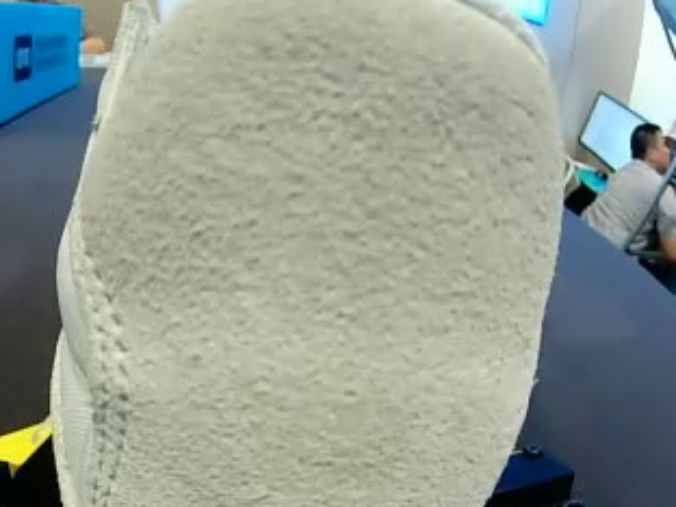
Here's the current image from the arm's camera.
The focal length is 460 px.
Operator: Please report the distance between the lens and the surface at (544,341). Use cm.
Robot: 22.6 cm
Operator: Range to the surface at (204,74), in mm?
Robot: 44 mm
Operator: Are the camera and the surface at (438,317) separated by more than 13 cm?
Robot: Nope
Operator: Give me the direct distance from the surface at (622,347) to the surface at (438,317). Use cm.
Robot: 25.4 cm
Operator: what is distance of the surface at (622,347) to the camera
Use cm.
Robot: 23.8 cm
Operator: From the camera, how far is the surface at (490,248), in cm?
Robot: 5.3 cm
